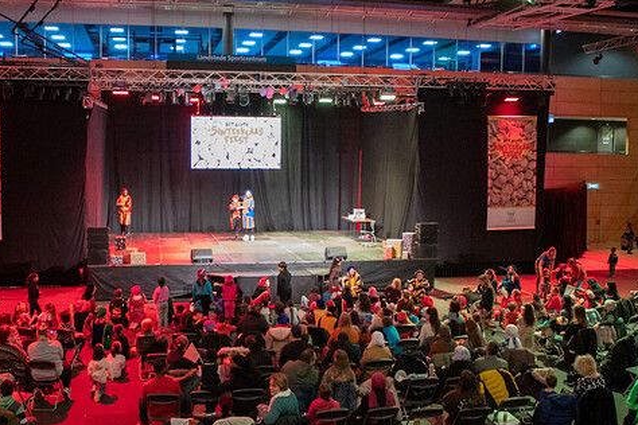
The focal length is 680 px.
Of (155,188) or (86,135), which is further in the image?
(155,188)

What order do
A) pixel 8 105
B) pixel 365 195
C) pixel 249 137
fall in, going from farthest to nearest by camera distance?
pixel 365 195 > pixel 249 137 > pixel 8 105

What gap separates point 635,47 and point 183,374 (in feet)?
79.1

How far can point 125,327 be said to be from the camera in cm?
1174

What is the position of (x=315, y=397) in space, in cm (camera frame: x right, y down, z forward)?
(-4, 212, 778)

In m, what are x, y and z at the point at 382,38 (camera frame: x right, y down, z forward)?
(2.09, -5.74, 22.75)

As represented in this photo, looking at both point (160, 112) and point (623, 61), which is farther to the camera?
point (623, 61)

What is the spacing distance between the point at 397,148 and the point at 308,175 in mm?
4253

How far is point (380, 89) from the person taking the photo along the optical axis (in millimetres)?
19916

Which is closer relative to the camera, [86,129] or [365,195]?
[86,129]

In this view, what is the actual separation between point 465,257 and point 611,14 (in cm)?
907

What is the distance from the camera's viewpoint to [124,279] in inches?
623

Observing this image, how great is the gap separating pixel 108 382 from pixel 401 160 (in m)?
12.8

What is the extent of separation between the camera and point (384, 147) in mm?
22139

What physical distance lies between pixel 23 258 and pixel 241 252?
5.59 meters

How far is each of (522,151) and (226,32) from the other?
944 cm

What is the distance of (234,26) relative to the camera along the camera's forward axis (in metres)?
21.0

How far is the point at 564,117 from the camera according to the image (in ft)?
82.0

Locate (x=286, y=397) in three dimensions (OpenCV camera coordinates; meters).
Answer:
(-0.33, 1.82, 6.67)

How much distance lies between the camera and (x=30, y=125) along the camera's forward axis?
1699cm

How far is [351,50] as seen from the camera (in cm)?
2256

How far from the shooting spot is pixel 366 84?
59.7ft

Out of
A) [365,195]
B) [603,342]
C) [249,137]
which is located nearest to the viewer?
[603,342]
